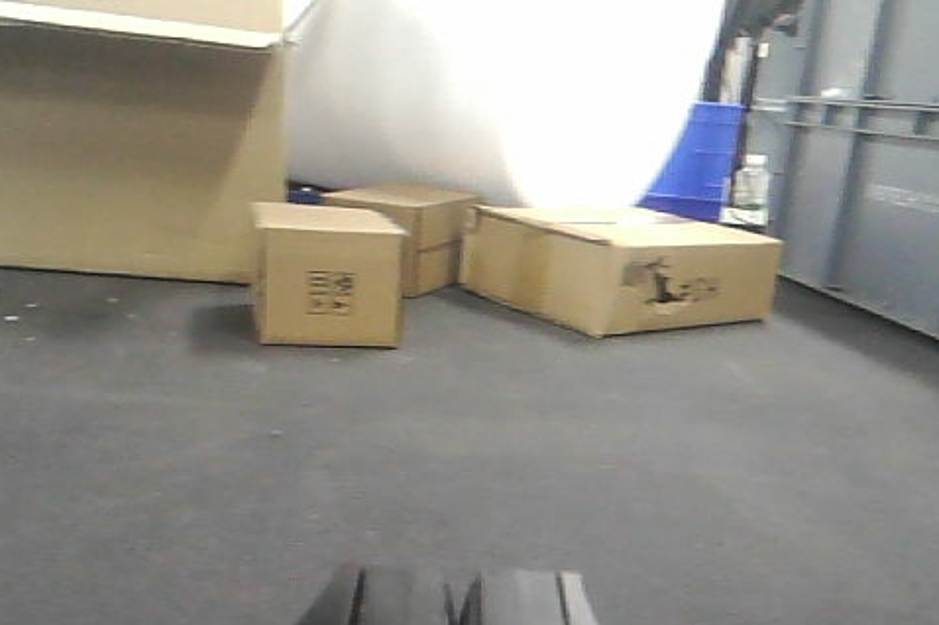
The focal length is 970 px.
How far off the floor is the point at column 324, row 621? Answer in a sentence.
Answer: The point at column 324, row 621 is 15.6 cm above the floor.
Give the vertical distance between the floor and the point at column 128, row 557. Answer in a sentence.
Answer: Relative to the floor, the height of the point at column 128, row 557 is 0.0 cm.
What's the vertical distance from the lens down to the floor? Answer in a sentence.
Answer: The camera is 21.5 cm above the floor.
